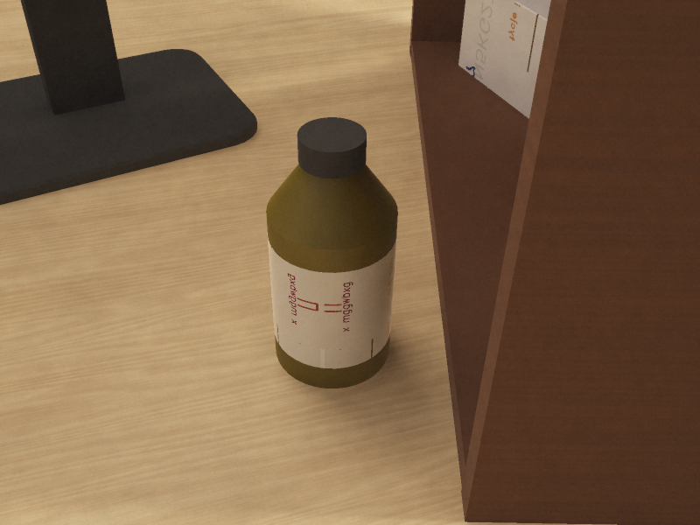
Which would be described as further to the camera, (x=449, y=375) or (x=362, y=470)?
(x=449, y=375)

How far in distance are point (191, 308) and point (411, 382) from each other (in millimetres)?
133

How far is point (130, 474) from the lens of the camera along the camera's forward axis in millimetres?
345

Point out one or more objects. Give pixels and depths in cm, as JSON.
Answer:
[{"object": "bottle", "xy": [332, 259], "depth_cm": 33.2}]

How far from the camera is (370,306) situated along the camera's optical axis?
35.8 cm

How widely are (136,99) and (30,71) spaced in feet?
0.42

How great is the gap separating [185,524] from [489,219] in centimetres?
25.8

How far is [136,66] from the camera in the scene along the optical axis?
2.124 feet

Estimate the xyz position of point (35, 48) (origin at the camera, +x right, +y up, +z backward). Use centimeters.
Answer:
(-23.0, 15.6, -55.4)

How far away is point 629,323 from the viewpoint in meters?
0.25

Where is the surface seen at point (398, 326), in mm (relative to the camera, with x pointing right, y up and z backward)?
(27, -36, -421)

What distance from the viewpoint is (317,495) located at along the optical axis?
338 millimetres

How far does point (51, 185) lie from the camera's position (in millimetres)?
514

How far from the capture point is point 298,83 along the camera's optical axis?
64.9 centimetres

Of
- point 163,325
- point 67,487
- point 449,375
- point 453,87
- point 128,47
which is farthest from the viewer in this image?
point 128,47

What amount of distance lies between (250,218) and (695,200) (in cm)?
32.3

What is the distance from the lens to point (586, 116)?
8.03 inches

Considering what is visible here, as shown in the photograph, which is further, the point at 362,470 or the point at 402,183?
the point at 402,183
